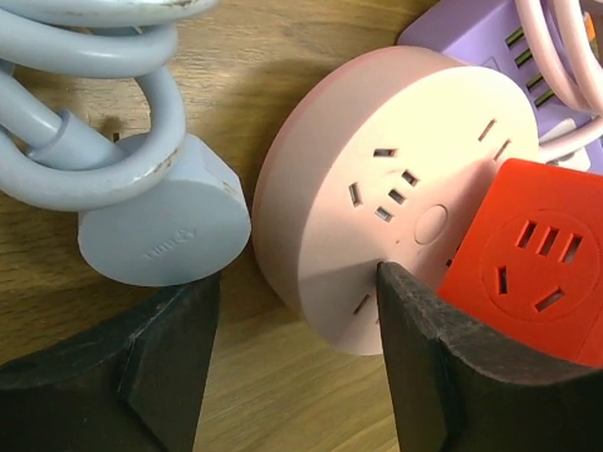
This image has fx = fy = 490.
1. Need depth of the spot at pixel x=181, y=212 from the camera.
10.1 cm
2. distance from the spot at pixel x=303, y=252 to the spot at pixel x=181, y=212?
4.1 cm
3. Is the spot at pixel x=283, y=450 at a shallower depth than the spot at pixel x=397, y=222?
no
4. What's the camera's distance to the spot at pixel x=243, y=176?
15.9 cm
5. Judging from the image, how far is the spot at pixel x=372, y=441 from the spot at pixel x=397, y=222?
12.2 cm
6. Depth-wise, which is further back, the spot at pixel x=303, y=252 or the spot at pixel x=372, y=441?
the spot at pixel x=372, y=441
